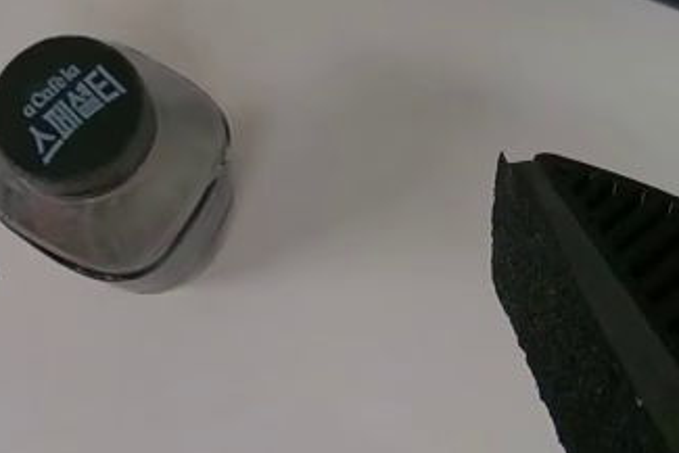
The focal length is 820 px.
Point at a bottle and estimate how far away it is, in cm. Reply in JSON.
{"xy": [103, 165], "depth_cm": 19.6}
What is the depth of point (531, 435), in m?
0.333
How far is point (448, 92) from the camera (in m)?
0.374
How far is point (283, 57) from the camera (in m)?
0.378
